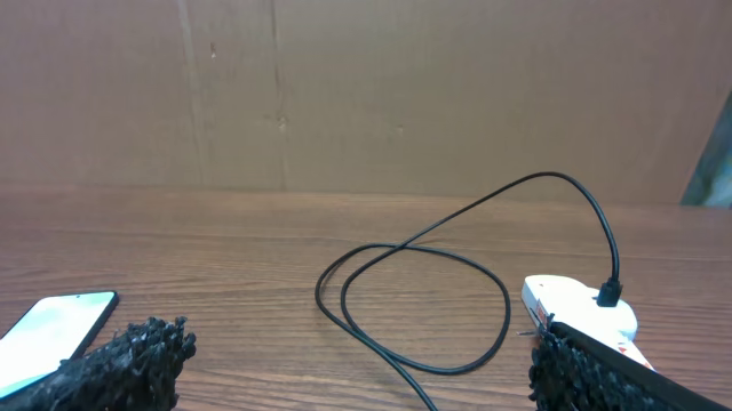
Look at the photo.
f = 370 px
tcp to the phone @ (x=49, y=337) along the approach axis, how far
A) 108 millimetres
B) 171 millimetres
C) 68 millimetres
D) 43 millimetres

B

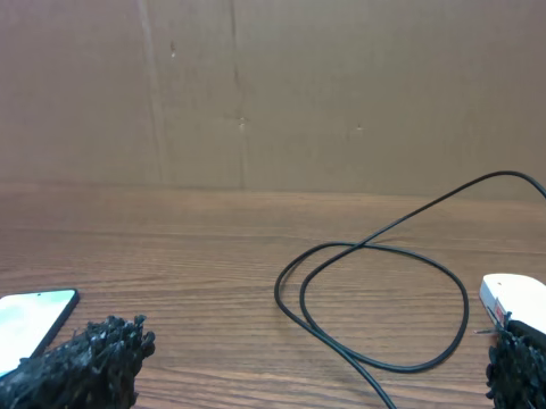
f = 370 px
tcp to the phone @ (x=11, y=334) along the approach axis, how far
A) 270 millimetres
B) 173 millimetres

B

